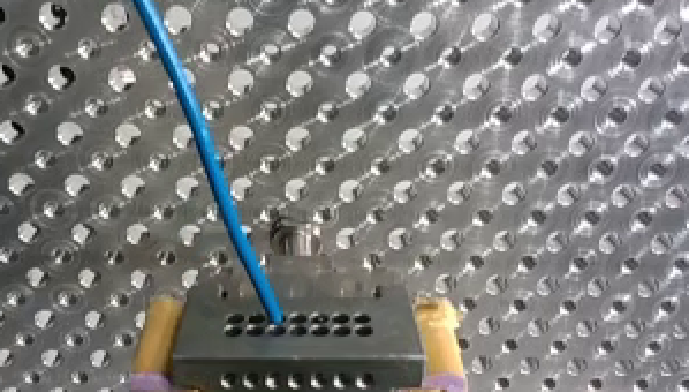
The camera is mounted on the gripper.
What is the depth value of the spot at pixel <664, 252>?
A: 0.55 metres
B: 0.28 metres
C: 0.07 metres
D: 0.14 metres
Answer: B
Quick one: depth of the spot at pixel <462, 54>?
A: 0.35 metres
B: 0.24 metres
C: 0.80 metres
D: 0.53 metres
Answer: B
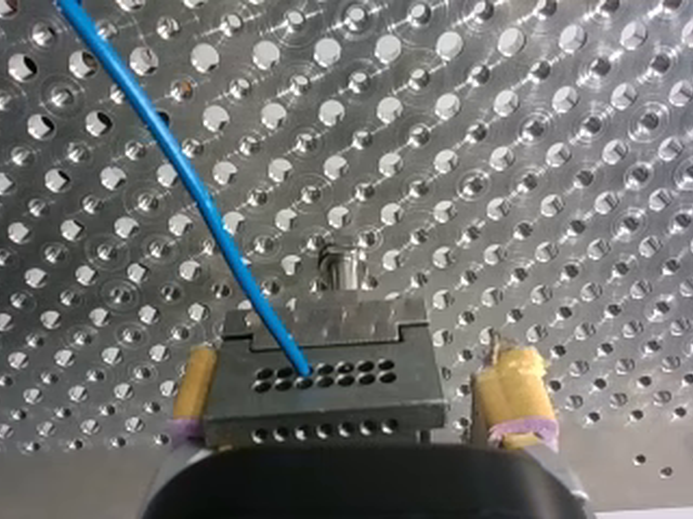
What is the depth value of the small metal stud at <347, 264>?
A: 0.10 metres
B: 0.25 metres
C: 0.16 metres
D: 0.06 metres
Answer: B
Quick one: depth of the spot at pixel <631, 420>?
A: 0.30 metres
B: 0.42 metres
Answer: A
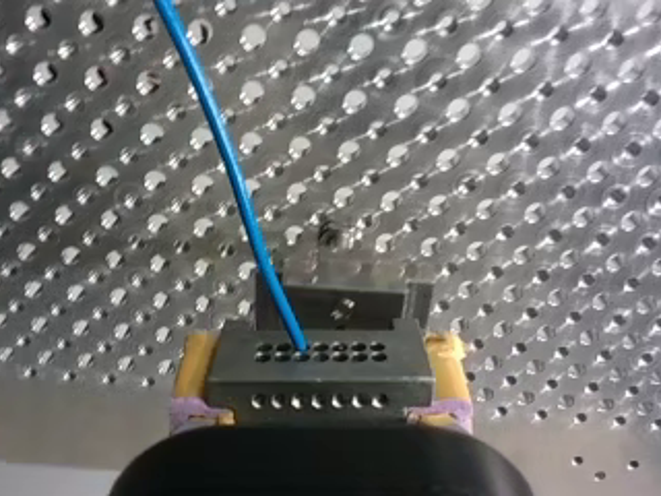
What is the depth value of the shiny perforated table at <544, 156>?
A: 0.35 metres
B: 0.18 metres
C: 0.25 metres
Answer: C
Quick one: depth of the spot at pixel <614, 441>?
A: 0.32 metres
B: 1.45 metres
C: 0.88 metres
D: 0.53 metres
Answer: A
